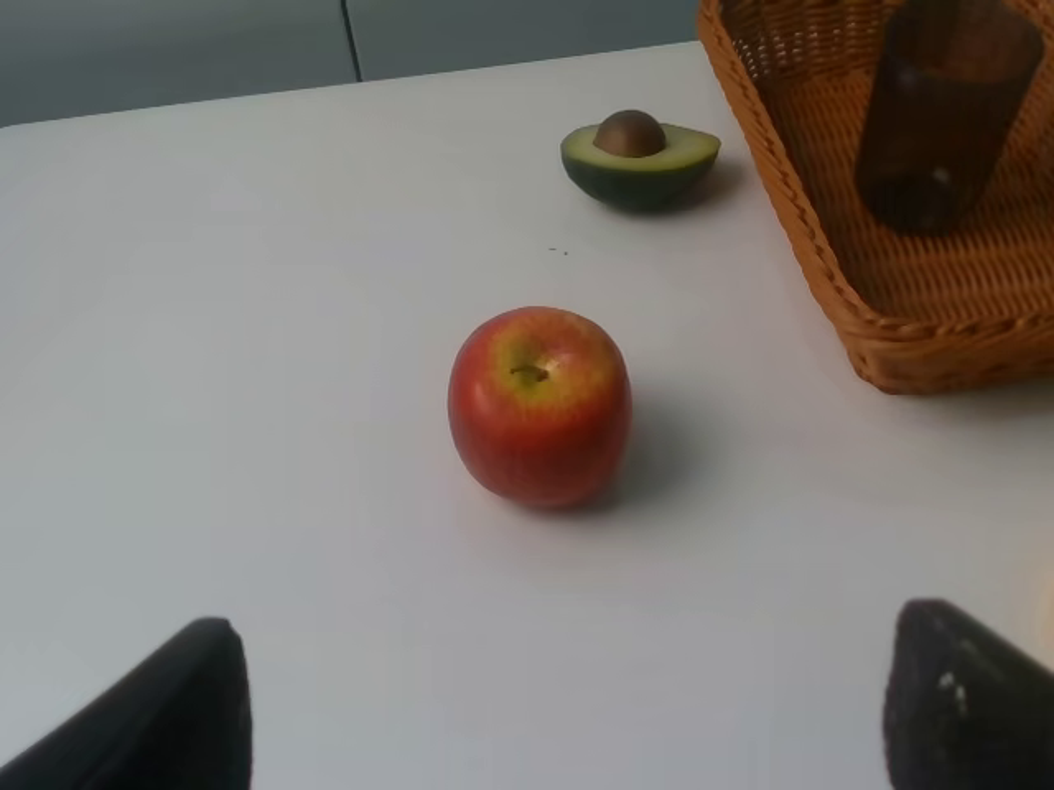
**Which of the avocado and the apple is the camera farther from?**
the avocado

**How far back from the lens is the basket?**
around 0.437 m

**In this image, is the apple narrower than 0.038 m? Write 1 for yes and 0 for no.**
0

